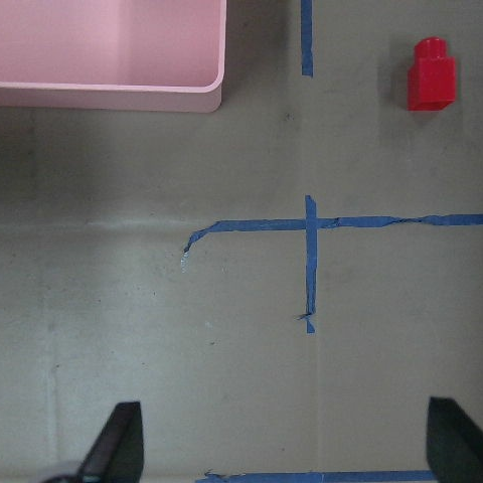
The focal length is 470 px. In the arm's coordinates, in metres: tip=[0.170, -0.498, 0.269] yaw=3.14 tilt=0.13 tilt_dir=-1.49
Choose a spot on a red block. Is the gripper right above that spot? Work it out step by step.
Red block: pixel (432, 72)
Going straight down, the gripper lands at: (265, 310)
Offset right in the picture: about 0.143 m
Offset up in the picture: about 0.200 m
Picture right, in the arm's axes = (cos(yaw), sin(yaw)) = (cos(3.14), sin(3.14)) = (-1.000, 0.002)
Picture up, in the arm's axes = (-sin(yaw), cos(yaw)) = (-0.002, -1.000)
Move = offset right * picture right + offset up * picture up = 0.143 * (-1.000, 0.002) + 0.200 * (-0.002, -1.000) = (-0.143, -0.200) m
Goal = tip + move = (0.170, -0.498) + (-0.143, -0.200) = (0.027, -0.698) m
Distance to move = sqrt((-0.143)^2 + (-0.200)^2) = 0.246 m
Lined up (within 0.02 m)? 0.246 >= 0.02, so no
